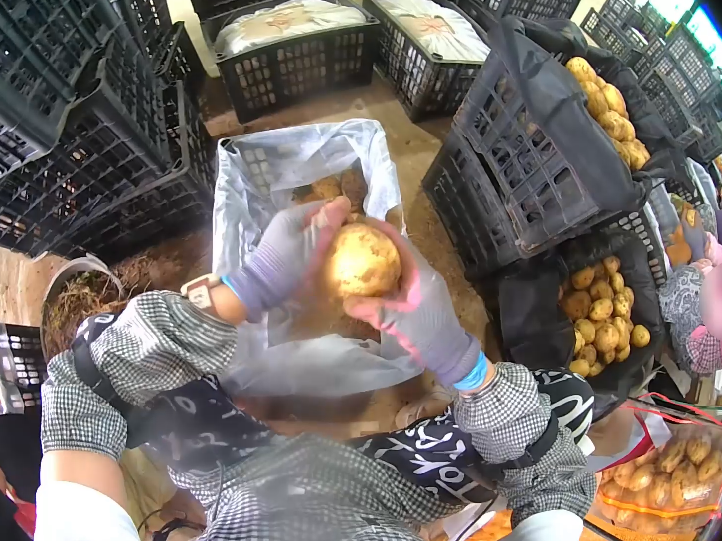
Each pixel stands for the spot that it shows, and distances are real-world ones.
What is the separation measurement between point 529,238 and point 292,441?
556 millimetres

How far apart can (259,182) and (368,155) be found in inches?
11.95

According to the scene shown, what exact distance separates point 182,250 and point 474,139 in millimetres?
823

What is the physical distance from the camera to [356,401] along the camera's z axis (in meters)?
0.746

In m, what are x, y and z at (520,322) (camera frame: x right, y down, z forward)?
(0.332, 0.102, 0.563)

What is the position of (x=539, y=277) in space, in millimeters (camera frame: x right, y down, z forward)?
(370, 11, 557)

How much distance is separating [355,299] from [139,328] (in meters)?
0.194

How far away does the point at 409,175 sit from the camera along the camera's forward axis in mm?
897

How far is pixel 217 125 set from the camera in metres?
0.909

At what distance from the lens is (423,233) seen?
854mm

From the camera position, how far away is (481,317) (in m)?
0.810

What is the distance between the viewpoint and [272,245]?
0.261 meters

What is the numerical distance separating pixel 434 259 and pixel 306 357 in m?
0.453

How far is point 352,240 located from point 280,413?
0.632 meters

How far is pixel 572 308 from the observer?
2.205 ft

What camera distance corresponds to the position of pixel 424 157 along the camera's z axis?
944mm

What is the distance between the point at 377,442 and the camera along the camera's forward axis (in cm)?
46.3

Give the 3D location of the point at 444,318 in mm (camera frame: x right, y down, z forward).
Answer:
(78, 43, 273)
